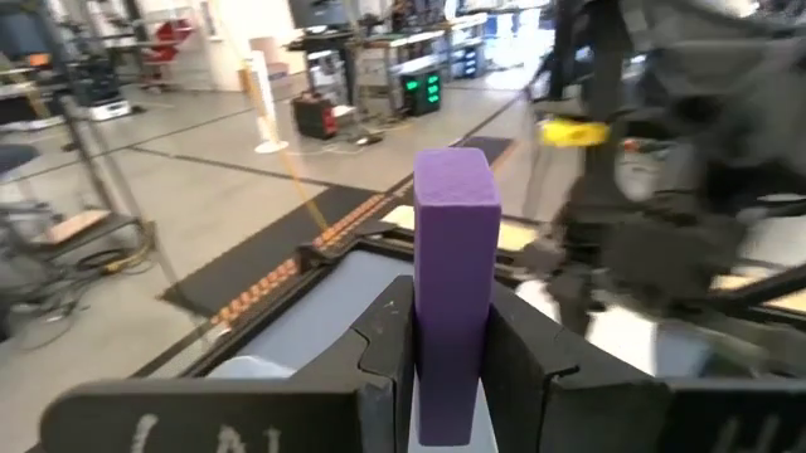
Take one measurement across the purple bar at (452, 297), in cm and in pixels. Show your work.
Actual size ~ 1.5 cm
Edge pixels: (416, 297), (490, 297)
Size in the image = 490 - 416 = 74 px
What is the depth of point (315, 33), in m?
4.358
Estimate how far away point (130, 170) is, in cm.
400.8
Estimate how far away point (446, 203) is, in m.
0.074
